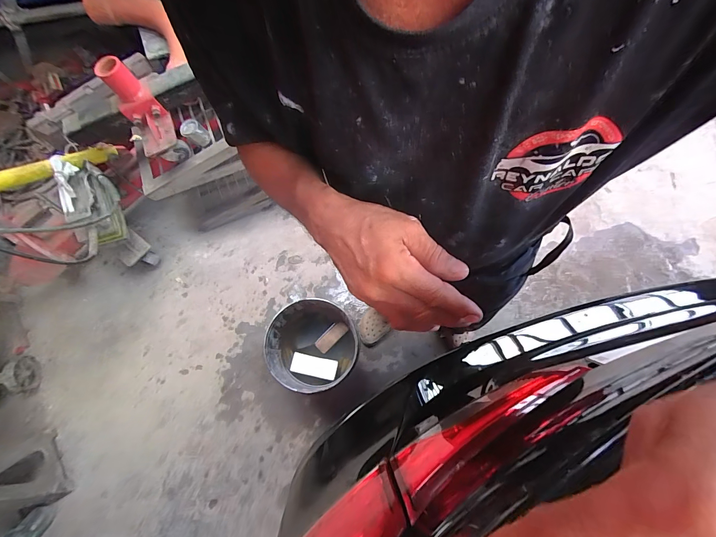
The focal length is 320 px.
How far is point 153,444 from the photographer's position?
1178 mm

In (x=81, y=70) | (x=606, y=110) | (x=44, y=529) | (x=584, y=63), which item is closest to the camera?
(x=584, y=63)

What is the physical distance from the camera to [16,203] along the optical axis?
5.038ft

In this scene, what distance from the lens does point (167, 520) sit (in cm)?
108.2

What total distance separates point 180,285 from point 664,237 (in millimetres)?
2158

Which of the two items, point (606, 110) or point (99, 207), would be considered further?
point (99, 207)

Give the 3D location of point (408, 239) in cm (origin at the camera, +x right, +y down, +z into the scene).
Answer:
(4.2, -2.4, 26.4)

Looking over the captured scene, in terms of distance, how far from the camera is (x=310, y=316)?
49.08 inches

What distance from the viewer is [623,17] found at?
0.470 feet

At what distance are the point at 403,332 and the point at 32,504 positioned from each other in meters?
1.373

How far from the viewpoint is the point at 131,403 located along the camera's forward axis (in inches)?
47.71

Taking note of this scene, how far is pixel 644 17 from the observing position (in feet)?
0.465

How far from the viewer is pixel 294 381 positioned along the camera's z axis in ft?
3.340

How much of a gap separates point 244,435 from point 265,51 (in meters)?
1.285

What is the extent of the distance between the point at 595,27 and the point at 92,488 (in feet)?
5.413

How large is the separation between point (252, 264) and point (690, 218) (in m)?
1.990

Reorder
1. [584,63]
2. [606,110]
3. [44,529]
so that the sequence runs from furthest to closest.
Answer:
[44,529] → [606,110] → [584,63]

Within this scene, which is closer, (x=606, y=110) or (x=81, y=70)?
(x=606, y=110)

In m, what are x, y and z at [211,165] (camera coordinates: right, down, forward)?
(-0.565, -0.399, 1.234)

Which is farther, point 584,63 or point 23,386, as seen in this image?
point 23,386

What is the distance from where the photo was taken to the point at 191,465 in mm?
1151

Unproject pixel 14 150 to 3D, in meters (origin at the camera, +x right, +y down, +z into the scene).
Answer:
(-1.729, -0.594, 1.609)

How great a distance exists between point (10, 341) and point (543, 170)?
6.181ft
